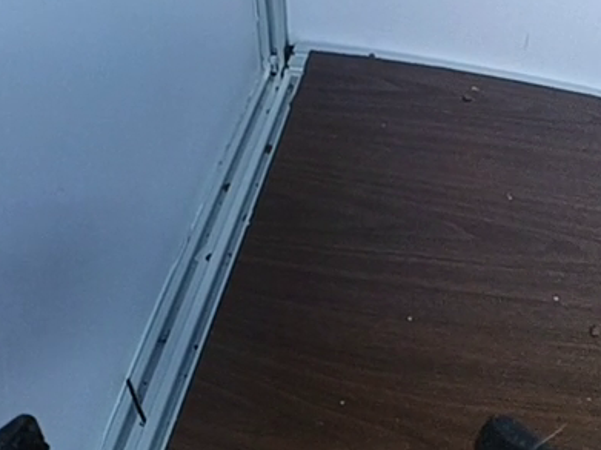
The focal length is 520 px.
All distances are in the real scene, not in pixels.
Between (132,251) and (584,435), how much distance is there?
375 mm

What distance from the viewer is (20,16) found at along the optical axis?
0.214m

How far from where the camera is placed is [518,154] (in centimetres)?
49.7

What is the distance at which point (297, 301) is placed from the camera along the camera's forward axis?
40.9 centimetres

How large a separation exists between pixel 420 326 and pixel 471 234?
0.103m

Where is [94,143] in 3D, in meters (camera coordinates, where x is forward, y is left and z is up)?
(0.308, 0.131, 0.051)

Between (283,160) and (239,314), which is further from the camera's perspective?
(283,160)

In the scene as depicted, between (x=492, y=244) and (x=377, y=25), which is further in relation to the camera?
(x=377, y=25)

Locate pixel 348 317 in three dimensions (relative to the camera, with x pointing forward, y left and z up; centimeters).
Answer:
(40.0, -3.8, -7.2)

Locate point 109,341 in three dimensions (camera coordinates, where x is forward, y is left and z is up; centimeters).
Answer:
(36.6, 14.3, -9.0)

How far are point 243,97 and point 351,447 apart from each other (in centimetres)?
39.4

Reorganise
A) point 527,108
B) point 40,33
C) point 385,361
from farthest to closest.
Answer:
point 527,108
point 385,361
point 40,33

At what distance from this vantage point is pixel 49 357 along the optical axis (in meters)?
0.291

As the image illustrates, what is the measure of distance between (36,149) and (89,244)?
0.090 m

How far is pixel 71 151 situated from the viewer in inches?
11.21

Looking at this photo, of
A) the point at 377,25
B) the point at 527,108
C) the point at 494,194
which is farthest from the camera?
the point at 377,25

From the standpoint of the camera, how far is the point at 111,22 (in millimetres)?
295

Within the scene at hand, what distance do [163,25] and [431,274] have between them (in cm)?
29.3

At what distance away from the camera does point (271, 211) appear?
0.463 meters

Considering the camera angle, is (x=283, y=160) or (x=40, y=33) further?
(x=283, y=160)

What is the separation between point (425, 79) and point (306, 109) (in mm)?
149

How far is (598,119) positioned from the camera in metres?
0.528

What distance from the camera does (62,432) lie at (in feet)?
1.018
